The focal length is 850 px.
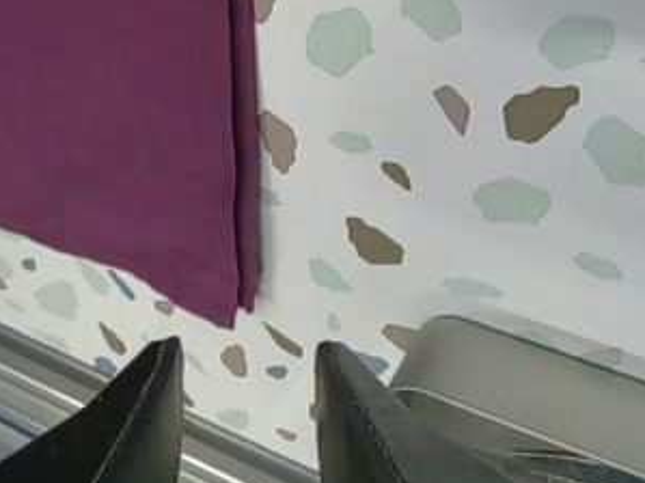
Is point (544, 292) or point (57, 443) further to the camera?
point (544, 292)

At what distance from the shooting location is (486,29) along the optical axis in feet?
0.62

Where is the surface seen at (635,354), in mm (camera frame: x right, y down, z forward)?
(82, 30, 230)

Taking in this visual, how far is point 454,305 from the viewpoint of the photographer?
249 mm

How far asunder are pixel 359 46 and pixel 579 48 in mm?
51

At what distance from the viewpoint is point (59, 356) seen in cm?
40.1

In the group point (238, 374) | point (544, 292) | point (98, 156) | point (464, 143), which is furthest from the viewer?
point (238, 374)

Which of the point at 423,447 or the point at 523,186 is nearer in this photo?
the point at 423,447

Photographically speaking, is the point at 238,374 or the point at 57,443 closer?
the point at 57,443

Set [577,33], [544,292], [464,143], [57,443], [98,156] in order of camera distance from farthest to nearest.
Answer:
1. [98,156]
2. [544,292]
3. [464,143]
4. [577,33]
5. [57,443]

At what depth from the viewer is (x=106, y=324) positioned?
0.35 meters

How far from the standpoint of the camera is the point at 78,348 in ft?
1.26

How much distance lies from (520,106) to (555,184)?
22mm

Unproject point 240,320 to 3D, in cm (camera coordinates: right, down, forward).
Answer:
(-3.0, 2.8, 30.5)

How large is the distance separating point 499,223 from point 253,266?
85 millimetres

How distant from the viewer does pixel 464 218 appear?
22.6cm

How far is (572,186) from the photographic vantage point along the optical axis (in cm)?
20.5

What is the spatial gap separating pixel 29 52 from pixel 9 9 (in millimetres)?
15

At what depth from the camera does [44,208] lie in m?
0.31

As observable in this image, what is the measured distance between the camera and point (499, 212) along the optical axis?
0.22 meters

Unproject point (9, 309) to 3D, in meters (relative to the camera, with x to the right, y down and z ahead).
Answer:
(-0.148, 0.032, 0.390)

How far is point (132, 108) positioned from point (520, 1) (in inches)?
4.79

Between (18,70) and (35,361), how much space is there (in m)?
0.20
